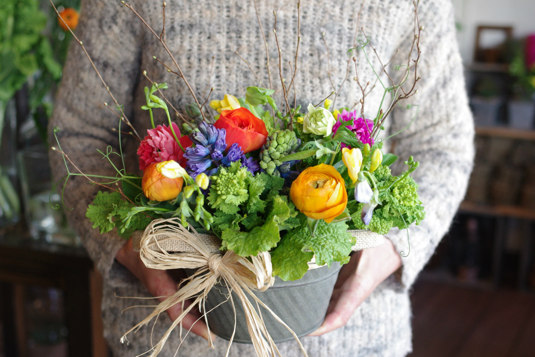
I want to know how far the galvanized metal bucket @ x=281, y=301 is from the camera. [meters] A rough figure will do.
~0.67 m
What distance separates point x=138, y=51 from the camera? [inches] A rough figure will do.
~35 in
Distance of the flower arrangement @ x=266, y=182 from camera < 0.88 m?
yes
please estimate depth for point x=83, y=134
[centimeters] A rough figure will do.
~90 cm
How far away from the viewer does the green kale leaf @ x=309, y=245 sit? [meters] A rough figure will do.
~0.61 m
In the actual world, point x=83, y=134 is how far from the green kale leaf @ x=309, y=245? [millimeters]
~438 mm
